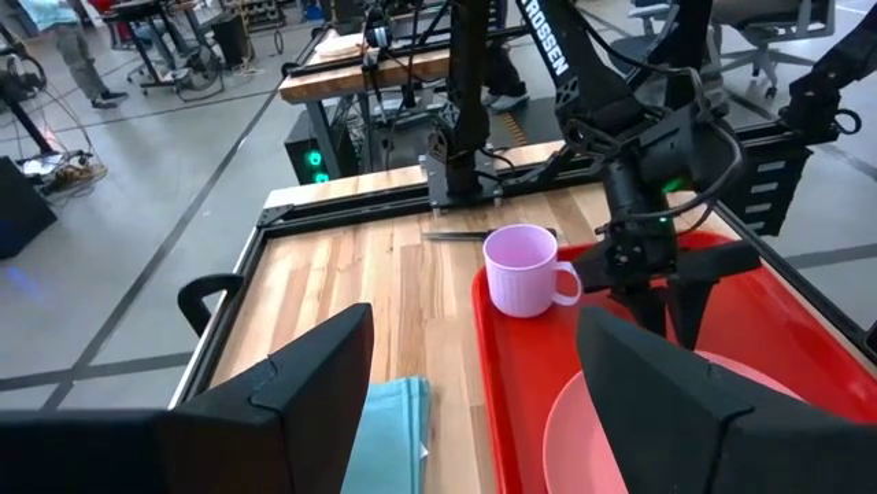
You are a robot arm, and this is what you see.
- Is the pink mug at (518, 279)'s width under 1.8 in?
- No.
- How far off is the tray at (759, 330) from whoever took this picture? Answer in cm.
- 49.1 cm or so.
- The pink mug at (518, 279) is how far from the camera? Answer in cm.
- Somewhere near 51.8 cm.
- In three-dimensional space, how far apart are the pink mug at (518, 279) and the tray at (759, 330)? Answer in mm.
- roughly 273 mm
